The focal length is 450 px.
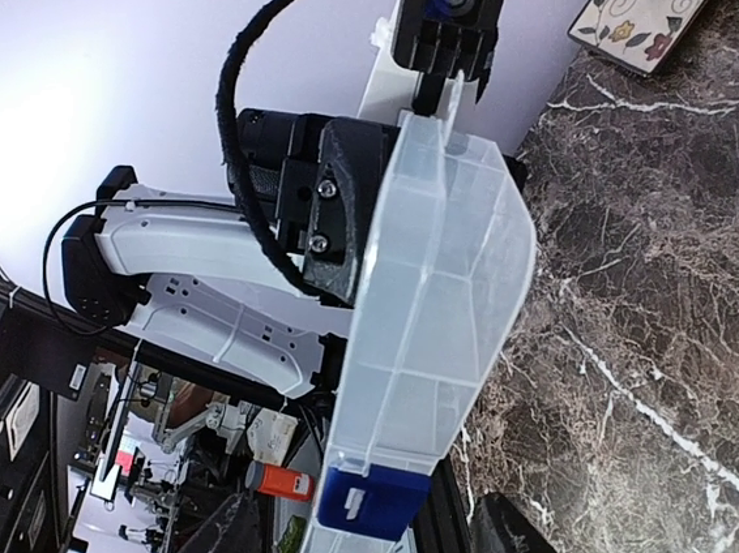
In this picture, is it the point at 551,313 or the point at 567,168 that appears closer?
the point at 551,313

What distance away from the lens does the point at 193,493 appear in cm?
292.4

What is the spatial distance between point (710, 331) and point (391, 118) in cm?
23.9

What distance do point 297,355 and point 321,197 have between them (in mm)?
310

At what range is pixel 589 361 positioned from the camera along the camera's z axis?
1.051 ft

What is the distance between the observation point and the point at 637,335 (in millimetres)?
286

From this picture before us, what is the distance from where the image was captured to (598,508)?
0.252 metres

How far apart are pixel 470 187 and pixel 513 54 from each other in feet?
1.816

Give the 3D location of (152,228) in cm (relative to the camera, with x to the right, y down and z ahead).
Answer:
(-16.1, -3.6, 30.5)

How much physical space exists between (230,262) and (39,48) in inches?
19.65

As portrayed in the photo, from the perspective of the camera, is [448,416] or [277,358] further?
[277,358]

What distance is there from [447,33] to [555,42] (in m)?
0.477

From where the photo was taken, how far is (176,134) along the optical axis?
1.808 feet

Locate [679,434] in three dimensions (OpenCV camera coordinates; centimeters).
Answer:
(19.6, 9.8, 22.3)

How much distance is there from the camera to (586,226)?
380 mm

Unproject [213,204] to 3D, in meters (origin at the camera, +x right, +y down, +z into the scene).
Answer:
(-0.118, -0.055, 0.322)

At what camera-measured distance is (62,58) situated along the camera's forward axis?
18.51 inches

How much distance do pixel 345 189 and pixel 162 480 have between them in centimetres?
351.6

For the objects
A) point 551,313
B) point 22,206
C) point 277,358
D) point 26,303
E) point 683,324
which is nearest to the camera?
point 683,324

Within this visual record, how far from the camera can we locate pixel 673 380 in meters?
0.244

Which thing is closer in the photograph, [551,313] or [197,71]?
[551,313]

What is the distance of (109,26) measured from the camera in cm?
46.2

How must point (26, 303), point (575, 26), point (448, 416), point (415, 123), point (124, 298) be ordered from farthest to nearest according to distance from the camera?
point (26, 303) → point (575, 26) → point (124, 298) → point (415, 123) → point (448, 416)
